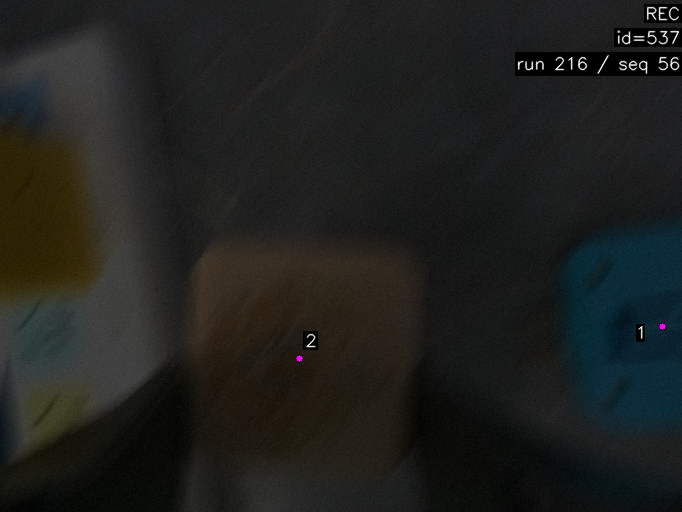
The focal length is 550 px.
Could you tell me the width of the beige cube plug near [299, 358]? Around 5.4 centimetres across.
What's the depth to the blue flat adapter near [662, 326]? Around 17.6 centimetres.
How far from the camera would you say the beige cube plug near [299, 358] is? The beige cube plug near [299, 358] sits about 13.2 centimetres away.
